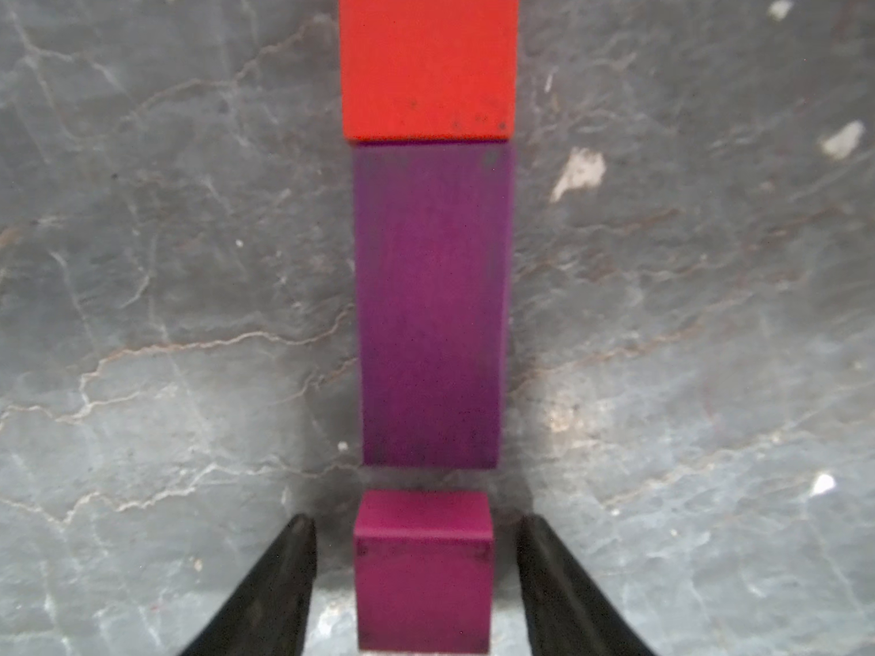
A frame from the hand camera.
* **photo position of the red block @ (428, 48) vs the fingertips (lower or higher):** Higher.
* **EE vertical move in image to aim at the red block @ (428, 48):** Up.
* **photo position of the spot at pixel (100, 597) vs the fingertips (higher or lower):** Lower.
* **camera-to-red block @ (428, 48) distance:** 6.3 cm.
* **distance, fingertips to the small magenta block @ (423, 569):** 1.5 cm.
